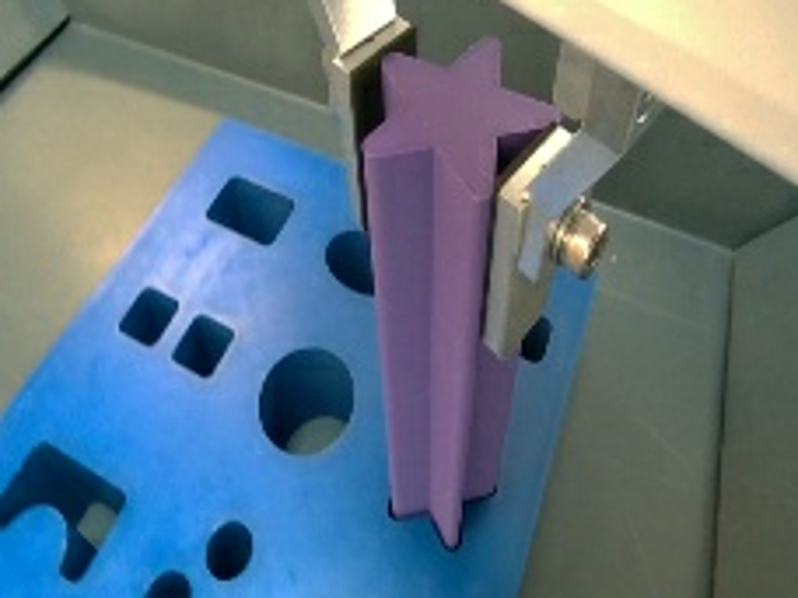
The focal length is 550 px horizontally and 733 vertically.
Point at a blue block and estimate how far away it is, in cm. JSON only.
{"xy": [229, 589], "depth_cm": 21.6}
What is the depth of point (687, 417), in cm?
30.9
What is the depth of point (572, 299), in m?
0.280
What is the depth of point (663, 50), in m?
0.071
